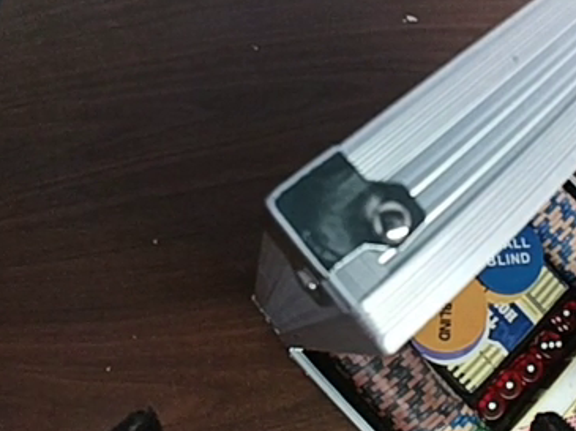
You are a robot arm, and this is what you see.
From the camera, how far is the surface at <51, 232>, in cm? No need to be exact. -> 34 centimeters.
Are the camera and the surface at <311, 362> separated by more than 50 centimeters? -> No.
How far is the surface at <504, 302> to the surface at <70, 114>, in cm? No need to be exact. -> 33 centimeters.
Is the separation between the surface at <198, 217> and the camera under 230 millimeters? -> No.
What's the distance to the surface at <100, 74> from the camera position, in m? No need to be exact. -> 0.38 meters.
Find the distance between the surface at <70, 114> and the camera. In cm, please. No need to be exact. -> 37 centimeters.
